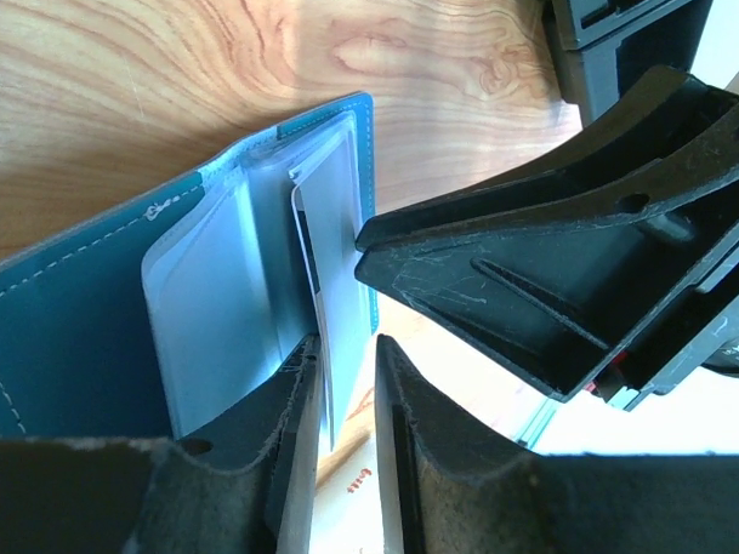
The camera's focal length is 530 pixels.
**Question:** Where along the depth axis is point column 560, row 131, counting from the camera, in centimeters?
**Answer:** around 42.9 cm

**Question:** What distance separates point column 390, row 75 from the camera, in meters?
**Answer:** around 0.205 m

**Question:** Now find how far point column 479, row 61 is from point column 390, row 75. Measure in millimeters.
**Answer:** around 87 mm

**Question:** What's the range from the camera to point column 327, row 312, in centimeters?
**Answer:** around 16.1 cm

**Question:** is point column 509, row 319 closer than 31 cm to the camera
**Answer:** yep

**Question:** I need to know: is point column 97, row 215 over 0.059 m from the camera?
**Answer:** yep

